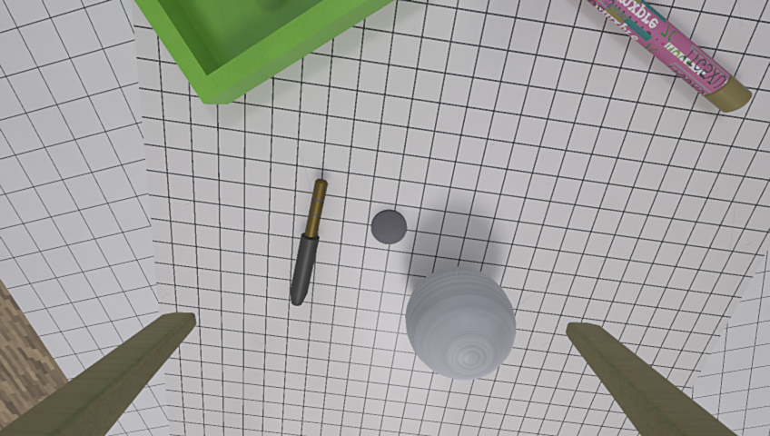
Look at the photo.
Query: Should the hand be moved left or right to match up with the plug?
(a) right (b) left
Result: (b) left
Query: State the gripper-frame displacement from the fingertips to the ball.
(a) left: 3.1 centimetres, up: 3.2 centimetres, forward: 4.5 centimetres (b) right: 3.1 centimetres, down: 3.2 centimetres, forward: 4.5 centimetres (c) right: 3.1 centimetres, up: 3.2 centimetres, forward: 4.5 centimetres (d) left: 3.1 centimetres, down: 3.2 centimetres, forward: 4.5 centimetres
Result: (b) right: 3.1 centimetres, down: 3.2 centimetres, forward: 4.5 centimetres
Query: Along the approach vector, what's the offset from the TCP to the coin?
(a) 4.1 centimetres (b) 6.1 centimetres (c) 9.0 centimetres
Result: (c) 9.0 centimetres
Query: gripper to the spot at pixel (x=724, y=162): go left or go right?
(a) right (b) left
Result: (a) right
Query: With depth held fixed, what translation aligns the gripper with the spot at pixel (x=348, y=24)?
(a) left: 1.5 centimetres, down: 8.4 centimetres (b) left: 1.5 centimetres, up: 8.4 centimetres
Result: (b) left: 1.5 centimetres, up: 8.4 centimetres
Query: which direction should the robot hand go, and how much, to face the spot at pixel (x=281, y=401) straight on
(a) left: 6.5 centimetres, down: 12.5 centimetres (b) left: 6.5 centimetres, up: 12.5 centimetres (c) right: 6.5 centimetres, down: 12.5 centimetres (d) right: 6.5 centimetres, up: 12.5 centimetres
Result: (a) left: 6.5 centimetres, down: 12.5 centimetres
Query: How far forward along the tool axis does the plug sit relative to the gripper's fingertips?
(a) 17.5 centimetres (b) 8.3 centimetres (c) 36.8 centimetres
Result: (b) 8.3 centimetres
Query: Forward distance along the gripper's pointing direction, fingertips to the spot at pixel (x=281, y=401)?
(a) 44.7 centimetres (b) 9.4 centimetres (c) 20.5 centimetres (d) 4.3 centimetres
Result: (b) 9.4 centimetres
